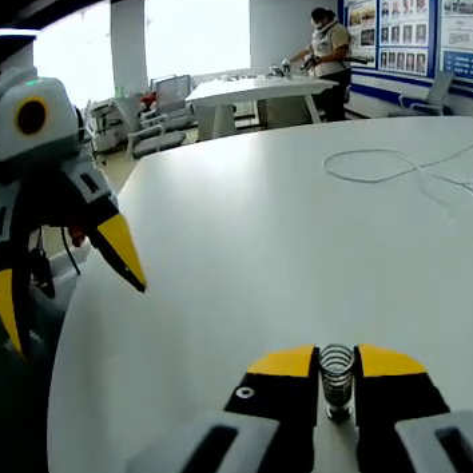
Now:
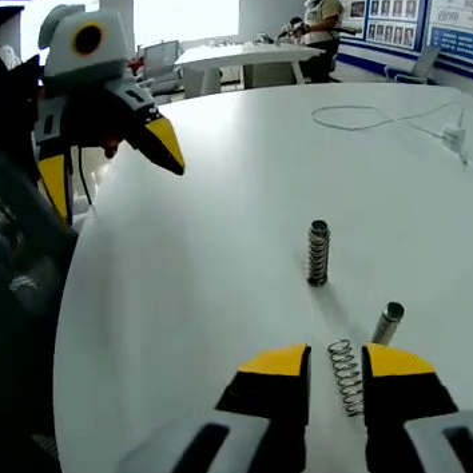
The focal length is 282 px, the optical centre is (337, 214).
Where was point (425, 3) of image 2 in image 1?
[435, 26]
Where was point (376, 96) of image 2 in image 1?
[394, 135]
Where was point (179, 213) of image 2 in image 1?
[171, 304]
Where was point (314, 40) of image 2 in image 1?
[326, 72]
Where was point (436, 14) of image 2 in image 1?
[446, 37]
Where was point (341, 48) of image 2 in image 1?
[354, 78]
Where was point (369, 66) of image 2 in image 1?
[383, 95]
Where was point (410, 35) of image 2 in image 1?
[423, 61]
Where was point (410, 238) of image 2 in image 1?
[446, 339]
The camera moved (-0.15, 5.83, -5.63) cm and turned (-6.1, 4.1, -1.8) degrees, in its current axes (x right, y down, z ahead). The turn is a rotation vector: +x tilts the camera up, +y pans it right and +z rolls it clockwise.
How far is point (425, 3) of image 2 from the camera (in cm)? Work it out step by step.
Same point in image 1: (435, 26)
Lens distortion: too large to triangulate
Estimated depth ≈ 220.3 cm
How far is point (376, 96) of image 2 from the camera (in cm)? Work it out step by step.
Same point in image 1: (394, 135)
Lens distortion: too large to triangulate
Estimated depth ≈ 73.5 cm
